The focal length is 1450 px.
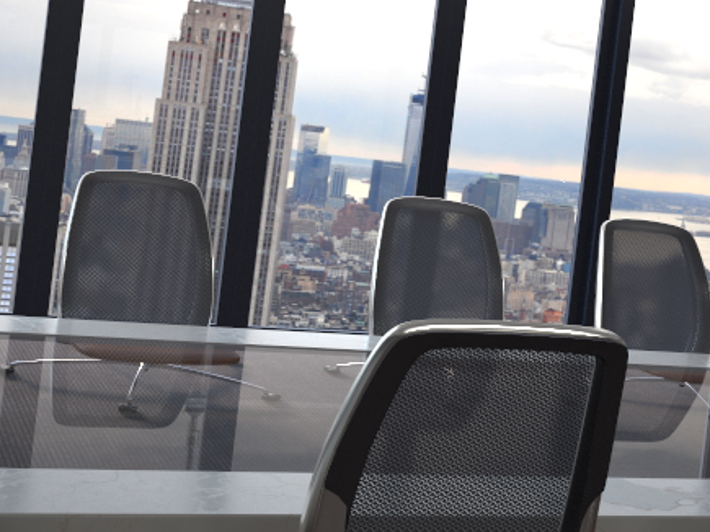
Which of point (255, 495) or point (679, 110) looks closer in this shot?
point (255, 495)

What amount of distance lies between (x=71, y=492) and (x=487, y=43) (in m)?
6.72

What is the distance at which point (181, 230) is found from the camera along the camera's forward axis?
4630mm

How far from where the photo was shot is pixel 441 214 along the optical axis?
5.10 metres

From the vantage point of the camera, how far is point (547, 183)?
911 centimetres

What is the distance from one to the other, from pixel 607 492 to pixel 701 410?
1.13 m

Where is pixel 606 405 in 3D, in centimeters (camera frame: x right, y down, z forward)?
(38, 21, 220)

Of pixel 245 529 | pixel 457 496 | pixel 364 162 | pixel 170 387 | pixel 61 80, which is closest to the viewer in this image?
pixel 457 496

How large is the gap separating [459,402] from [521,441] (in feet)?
0.47

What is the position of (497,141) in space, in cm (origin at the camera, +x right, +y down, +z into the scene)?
(88, -77, 894)

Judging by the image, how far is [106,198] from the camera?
4.57 metres

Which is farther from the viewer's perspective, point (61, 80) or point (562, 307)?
point (562, 307)

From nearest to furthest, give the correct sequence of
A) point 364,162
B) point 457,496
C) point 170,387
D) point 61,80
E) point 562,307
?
point 457,496 → point 170,387 → point 61,80 → point 364,162 → point 562,307

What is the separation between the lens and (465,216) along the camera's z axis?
5.13m

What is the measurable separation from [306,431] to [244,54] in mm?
5439

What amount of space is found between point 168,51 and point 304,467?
5.64 m

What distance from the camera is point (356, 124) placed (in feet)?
28.2

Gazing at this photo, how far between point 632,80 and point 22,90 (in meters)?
3.81

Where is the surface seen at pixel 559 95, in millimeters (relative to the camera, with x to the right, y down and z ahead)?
(1288, -1075, 9049)

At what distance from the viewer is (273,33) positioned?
8.33 metres

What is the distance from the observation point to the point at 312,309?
8.67m

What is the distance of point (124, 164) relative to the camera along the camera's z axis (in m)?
8.16
